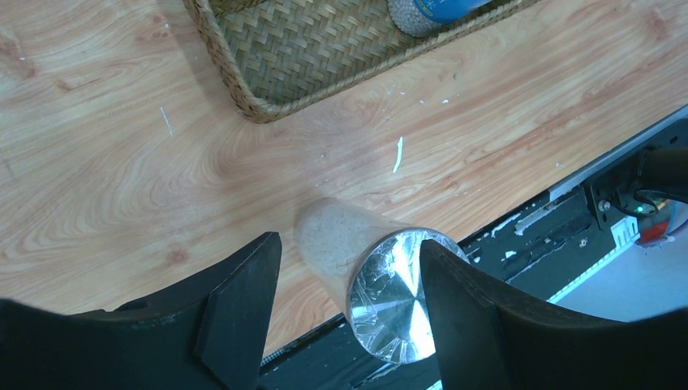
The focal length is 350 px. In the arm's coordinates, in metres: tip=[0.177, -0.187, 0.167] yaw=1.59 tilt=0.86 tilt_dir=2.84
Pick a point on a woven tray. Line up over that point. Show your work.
Woven tray: at (294, 49)
Spot straight below the gripper: (288, 207)
Gap right in the picture ~ 0.003 m
Gap up in the picture ~ 0.130 m
Picture right, in the arm's axes = (cos(yaw), sin(yaw)) = (cos(1.59), sin(1.59)) = (-0.019, 1.000)
Picture up, in the arm's axes = (-sin(yaw), cos(yaw)) = (-1.000, -0.019)
Move = gap right * picture right + gap up * picture up = 0.003 * (-0.019, 1.000) + 0.130 * (-1.000, -0.019) = (-0.130, 0.001) m
New position = tip + move = (0.177, -0.187) + (-0.130, 0.001) = (0.047, -0.186) m
Distance to move = sqrt((-0.130)**2 + 0.001**2) = 0.130 m
Lined up before moving (within 0.02 m)? 0.130 >= 0.02, so no
